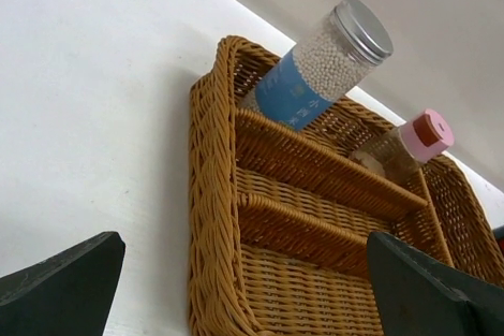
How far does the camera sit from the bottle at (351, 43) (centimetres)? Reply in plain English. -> Somewhere near 31.1 cm.
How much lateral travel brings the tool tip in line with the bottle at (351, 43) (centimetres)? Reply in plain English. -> 7.6 cm to the right or so.
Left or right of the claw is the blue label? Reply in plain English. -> The blue label? right.
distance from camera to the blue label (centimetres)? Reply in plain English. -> Roughly 35.1 cm from the viewpoint.
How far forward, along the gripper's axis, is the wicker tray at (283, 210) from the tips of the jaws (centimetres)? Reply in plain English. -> Around 9.7 cm forward.
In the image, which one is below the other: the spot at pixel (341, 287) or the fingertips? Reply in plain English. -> In the image, the spot at pixel (341, 287) is below the fingertips.
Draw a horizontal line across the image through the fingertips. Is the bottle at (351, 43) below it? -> No.
